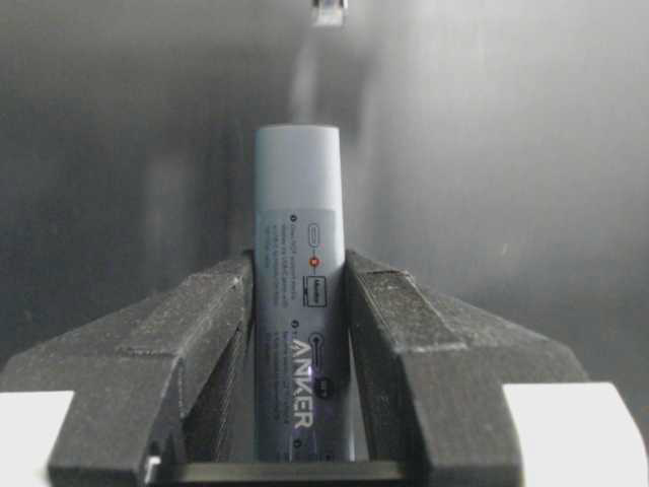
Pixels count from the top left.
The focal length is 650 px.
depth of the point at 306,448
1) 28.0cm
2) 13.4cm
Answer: 2
